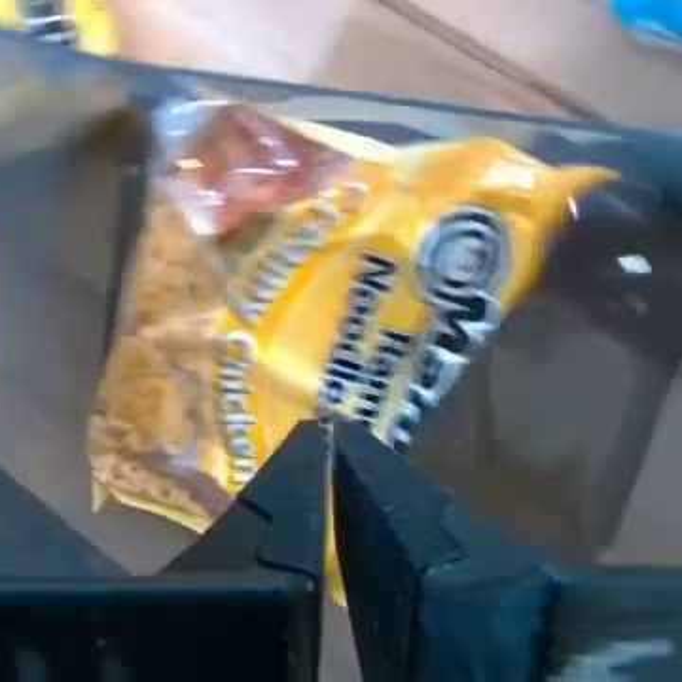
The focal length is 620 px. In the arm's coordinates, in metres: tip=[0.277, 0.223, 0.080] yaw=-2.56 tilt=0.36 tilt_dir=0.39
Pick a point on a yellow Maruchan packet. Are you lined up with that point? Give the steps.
Yellow Maruchan packet: pixel (277, 302)
Spot straight below the gripper: (369, 381)
Offset right in the image: about -0.022 m
Offset up in the image: about 0.017 m
Image right, in the arm's axes = (cos(yaw), sin(yaw)) = (cos(-2.56), sin(-2.56)) = (-0.836, -0.549)
Image up, in the arm's axes = (-sin(yaw), cos(yaw)) = (0.549, -0.836)
Move = offset right * image right + offset up * image up = -0.022 * (-0.836, -0.549) + 0.017 * (0.549, -0.836) = (0.028, -0.002) m
New position = tip + move = (0.277, 0.223) + (0.028, -0.002) = (0.305, 0.221) m
Length of the move = sqrt(0.028^2 + (-0.002)^2) = 0.028 m
Lined up (within 0.02 m)? 0.028 >= 0.02, so no
